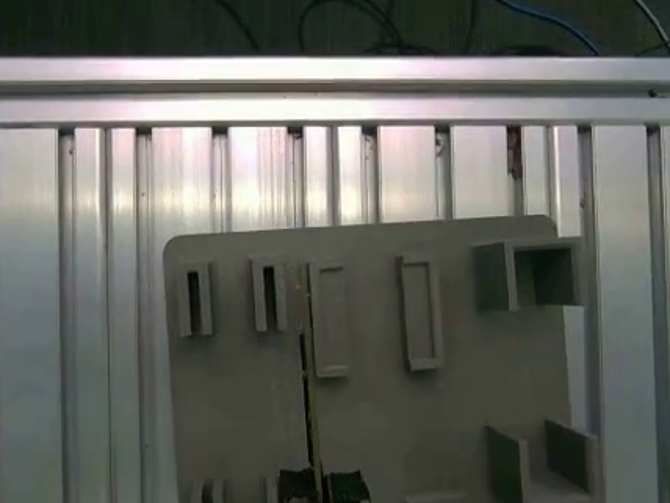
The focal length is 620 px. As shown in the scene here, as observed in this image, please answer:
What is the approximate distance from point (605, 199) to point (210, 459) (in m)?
0.253

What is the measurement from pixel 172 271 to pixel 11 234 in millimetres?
87

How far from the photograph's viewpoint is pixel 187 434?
0.307 m

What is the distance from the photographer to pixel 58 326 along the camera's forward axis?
308 mm

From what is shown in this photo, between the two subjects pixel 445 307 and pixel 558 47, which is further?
pixel 558 47

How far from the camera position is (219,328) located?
31.2 centimetres

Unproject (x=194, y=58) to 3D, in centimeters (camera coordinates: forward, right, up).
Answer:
(32.3, -7.4, 10.2)

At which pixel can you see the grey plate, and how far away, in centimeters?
(409,417), 32.4 centimeters

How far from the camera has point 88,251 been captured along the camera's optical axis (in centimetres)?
31.3

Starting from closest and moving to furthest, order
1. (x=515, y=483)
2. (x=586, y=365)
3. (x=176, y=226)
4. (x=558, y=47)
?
(x=515, y=483) < (x=176, y=226) < (x=586, y=365) < (x=558, y=47)

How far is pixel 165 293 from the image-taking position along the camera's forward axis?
312 mm

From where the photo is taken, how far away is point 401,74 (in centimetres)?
33.8

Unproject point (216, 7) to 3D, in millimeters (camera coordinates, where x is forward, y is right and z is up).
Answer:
(1176, -227, 468)

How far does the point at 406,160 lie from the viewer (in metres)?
0.338

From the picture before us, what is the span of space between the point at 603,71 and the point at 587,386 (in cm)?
17.3

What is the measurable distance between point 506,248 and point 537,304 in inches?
2.28

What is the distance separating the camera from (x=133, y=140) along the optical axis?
1.047 feet

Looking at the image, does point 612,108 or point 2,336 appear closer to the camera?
point 2,336
